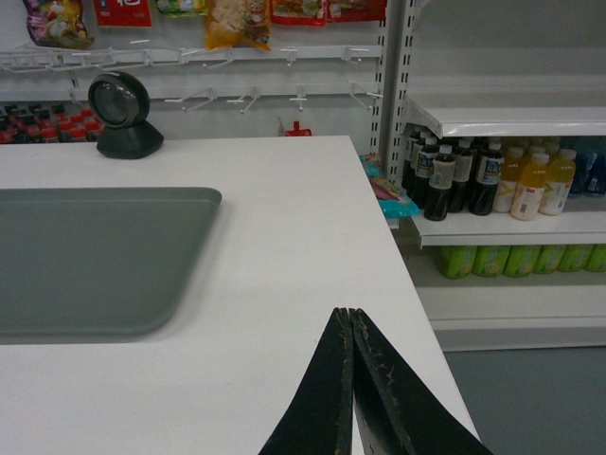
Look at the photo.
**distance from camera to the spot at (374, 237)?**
434 millimeters

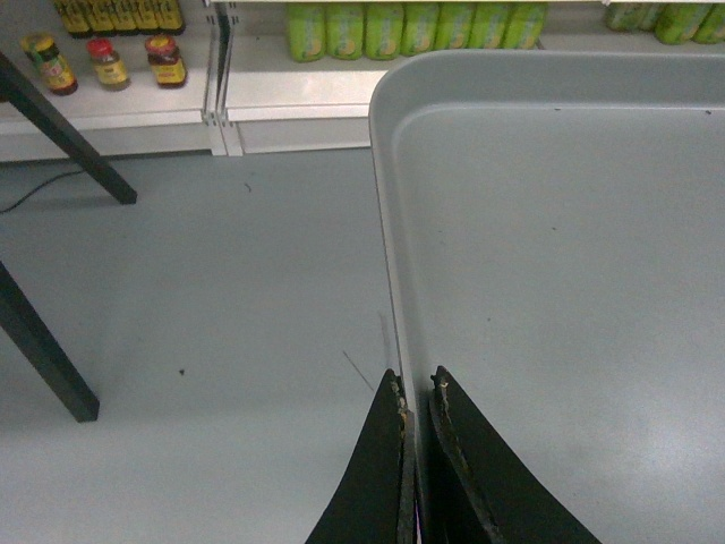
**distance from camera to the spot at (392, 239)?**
118 millimeters

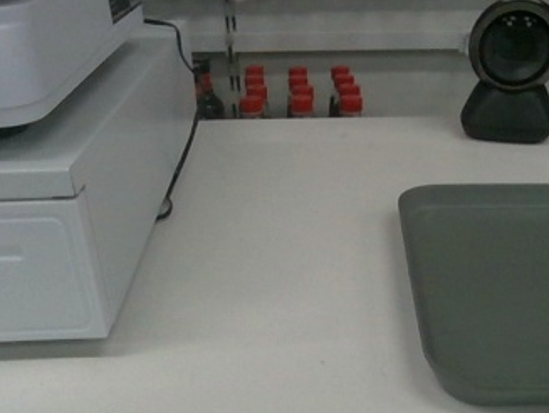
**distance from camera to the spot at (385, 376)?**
346 millimeters

